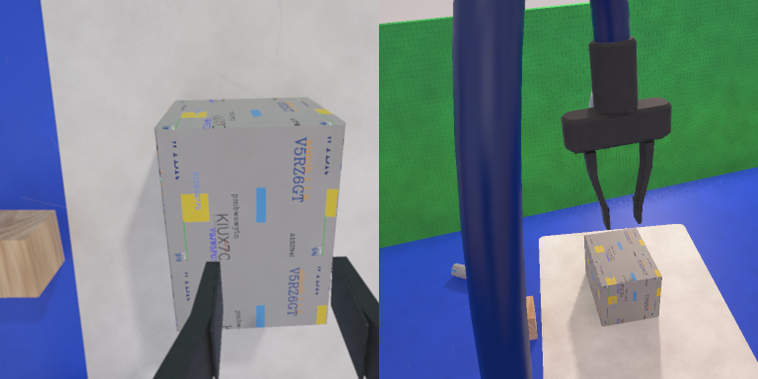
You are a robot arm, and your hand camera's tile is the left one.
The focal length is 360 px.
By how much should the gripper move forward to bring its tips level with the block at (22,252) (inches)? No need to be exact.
3 inches.
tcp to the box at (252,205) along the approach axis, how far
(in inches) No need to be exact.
2 inches.
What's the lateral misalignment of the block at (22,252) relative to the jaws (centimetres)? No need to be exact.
14 centimetres to the left.
